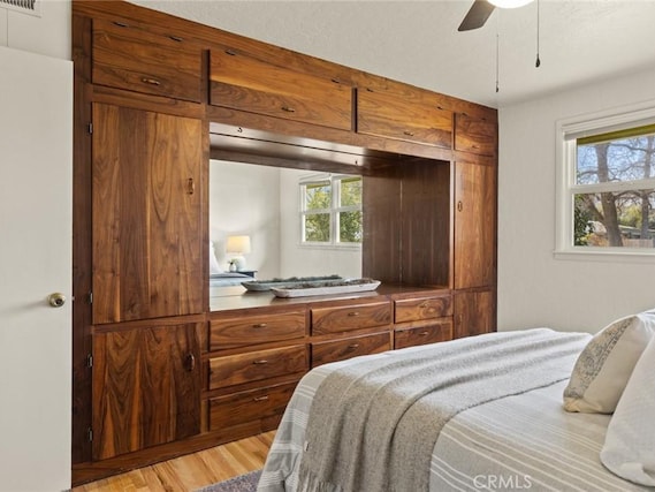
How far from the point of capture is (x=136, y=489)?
7.39 ft

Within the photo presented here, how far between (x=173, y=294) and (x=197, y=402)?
63 centimetres

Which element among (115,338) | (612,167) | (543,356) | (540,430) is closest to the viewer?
(540,430)

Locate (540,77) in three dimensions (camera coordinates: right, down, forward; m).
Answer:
(1.58, -1.25, 3.34)

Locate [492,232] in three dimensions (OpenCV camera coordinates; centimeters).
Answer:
(151, -13, 414)

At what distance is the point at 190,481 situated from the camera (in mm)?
2324

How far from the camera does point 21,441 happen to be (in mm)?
2076

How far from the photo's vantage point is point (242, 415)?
2766 mm

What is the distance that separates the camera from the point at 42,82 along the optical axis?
2109 mm

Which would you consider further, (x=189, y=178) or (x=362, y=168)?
(x=362, y=168)

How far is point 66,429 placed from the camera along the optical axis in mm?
2185

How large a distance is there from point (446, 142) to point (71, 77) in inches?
106

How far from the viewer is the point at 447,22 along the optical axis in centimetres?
250

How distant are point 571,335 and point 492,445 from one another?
138 cm

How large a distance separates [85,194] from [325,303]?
158 centimetres

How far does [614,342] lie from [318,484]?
40.7 inches

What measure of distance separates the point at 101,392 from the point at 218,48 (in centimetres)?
197

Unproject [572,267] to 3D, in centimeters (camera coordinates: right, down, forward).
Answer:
(198, 18, 363)

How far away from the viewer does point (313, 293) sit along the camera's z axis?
10.7ft

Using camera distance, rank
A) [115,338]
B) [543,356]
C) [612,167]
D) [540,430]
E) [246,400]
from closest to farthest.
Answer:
[540,430] < [543,356] < [115,338] < [246,400] < [612,167]

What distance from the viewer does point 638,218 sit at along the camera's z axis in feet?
10.9

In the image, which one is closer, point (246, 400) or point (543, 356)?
point (543, 356)

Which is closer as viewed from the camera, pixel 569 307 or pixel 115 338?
pixel 115 338
